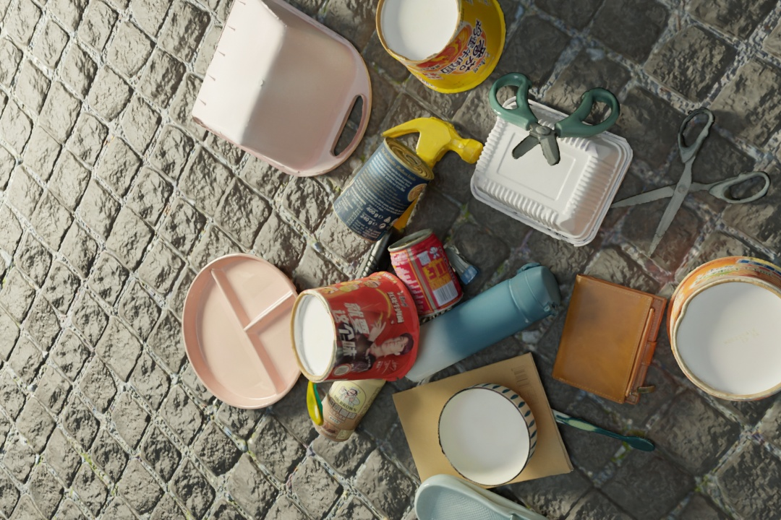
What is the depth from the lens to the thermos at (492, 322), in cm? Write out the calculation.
Edge pixels: (406, 374), (560, 291)
Physical size parallel to the image plane: about 21.5 cm
Size in pixels = sqrt((560 - 406)^2 + (374 - 291)^2) = 175 px
Focal length: about 660 px
Distance from the camera = focal length * physical size / size in pixels = 660 * 21.5 / 175 = 81.1 cm
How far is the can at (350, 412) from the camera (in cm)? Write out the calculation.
Edge pixels: (372, 379), (332, 440)
Physical size parallel to the image plane: about 9.9 cm
Size in pixels = sqrt((372 - 332)^2 + (440 - 379)^2) = 73 px
Distance from the camera = focal length * physical size / size in pixels = 660 * 9.9 / 73 = 89.5 cm
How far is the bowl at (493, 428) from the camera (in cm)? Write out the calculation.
Edge pixels: (487, 383), (487, 486)
Physical size parallel to the image plane: about 12.3 cm
Size in pixels = 486 - 383 = 103 px
Distance from the camera = focal length * physical size / size in pixels = 660 * 12.3 / 103 = 78.8 cm
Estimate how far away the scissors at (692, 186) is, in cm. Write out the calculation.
Edge pixels: (610, 207), (714, 115)
Physical size parallel to the image plane: about 15.4 cm
Size in pixels = sqrt((714 - 610)^2 + (207 - 115)^2) = 139 px
Distance from the camera = focal length * physical size / size in pixels = 660 * 15.4 / 139 = 73.1 cm
